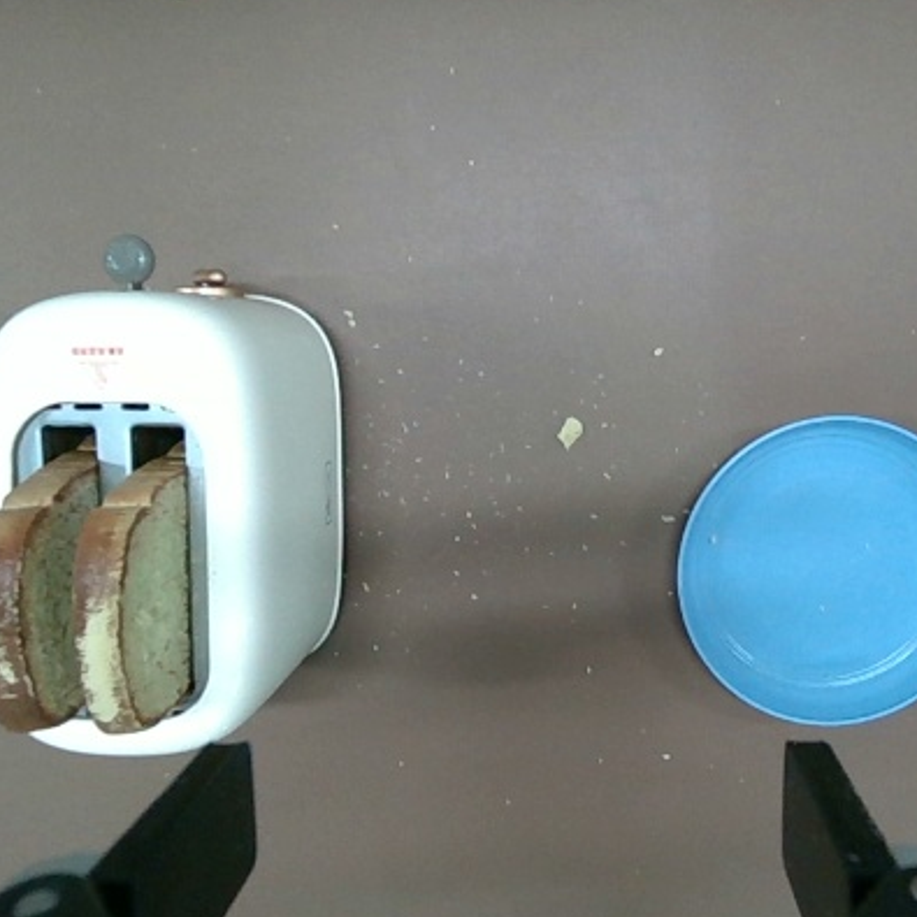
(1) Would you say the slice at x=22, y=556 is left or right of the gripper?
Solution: The slice at x=22, y=556? left.
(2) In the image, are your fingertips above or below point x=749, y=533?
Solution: In the image, the fingertips are below point x=749, y=533.
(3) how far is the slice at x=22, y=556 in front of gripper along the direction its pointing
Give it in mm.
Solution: Approximately 186 millimetres.
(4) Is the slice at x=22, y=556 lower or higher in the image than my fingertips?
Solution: In the image, the slice at x=22, y=556 appears higher than the fingertips.
